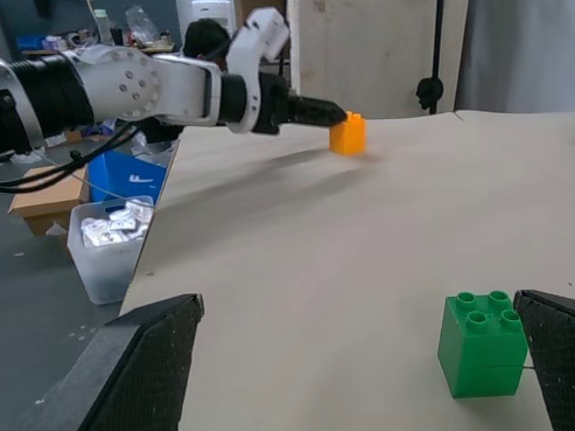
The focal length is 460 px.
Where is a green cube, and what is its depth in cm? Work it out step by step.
Location: (482, 352)
Endpoints: (480, 296), (484, 395)
Span in pixels = √((484 − 480)² + (395 − 296)²) = 99 px
Real span ≈ 4.7 cm
Depth = focal length × real span / span in pixels = 460 × 4.7 / 99 = 21.8 cm
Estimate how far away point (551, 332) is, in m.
0.088
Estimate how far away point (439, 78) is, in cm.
114.4
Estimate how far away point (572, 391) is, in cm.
8.0
